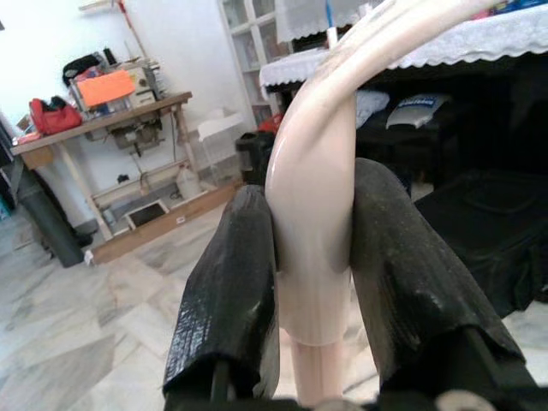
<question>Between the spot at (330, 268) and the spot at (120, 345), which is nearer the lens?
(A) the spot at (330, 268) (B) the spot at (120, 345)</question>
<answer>(A)</answer>
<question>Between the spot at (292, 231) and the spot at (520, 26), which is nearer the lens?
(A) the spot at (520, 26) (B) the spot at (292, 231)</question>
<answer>(B)</answer>
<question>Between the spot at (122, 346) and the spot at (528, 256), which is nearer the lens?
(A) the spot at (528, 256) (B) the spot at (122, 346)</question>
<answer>(A)</answer>
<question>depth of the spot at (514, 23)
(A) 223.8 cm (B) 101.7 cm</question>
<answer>(B)</answer>
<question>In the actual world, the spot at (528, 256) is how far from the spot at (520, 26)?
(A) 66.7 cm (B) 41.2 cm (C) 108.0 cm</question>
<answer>(A)</answer>
